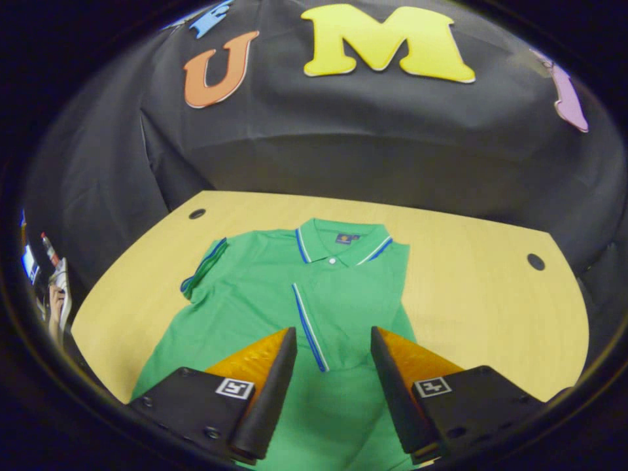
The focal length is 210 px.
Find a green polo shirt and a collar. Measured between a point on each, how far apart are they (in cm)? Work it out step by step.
Green polo shirt: at (314, 277), depth ~ 31.7 cm
Collar: at (375, 239), depth ~ 38.2 cm
Offset in the image plane ~ 12.6 cm
Depth offset = 38.2 - 31.7 = 6.5 cm
Distance = sqrt(offset in the image plane**2 + depth offset**2) = sqrt(12.6**2 + 6.5**2) = 14.2 cm
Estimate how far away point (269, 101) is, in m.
0.365
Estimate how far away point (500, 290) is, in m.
0.255
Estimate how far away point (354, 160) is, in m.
0.433
